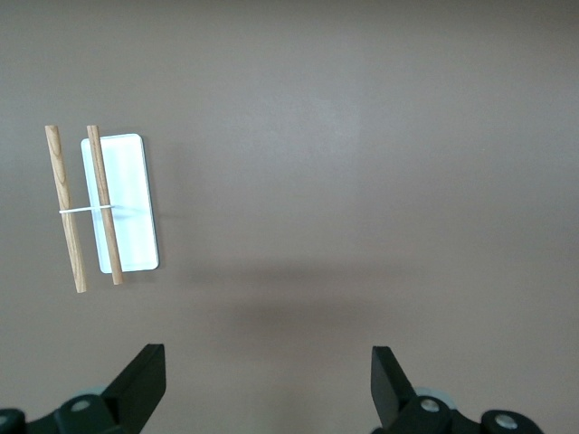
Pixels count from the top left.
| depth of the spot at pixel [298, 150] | 0.608 meters |
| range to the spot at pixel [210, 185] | 0.619 meters |
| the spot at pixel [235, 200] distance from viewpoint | 0.621 meters |
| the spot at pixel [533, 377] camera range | 0.644 meters |
